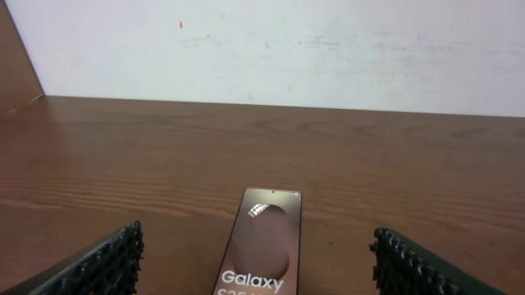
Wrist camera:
How much should the hand move up or down, in its own frame, to line up with the phone at column 259, row 265?
Options: up: 14.6 centimetres | down: 14.6 centimetres
down: 14.6 centimetres
Let me know the depth of the phone at column 259, row 265.
Options: 26.1 centimetres | 41.0 centimetres
26.1 centimetres
What is the lateral distance, with direction, from the gripper tips to the phone at column 259, row 265? [cm]
left: 0.5 centimetres
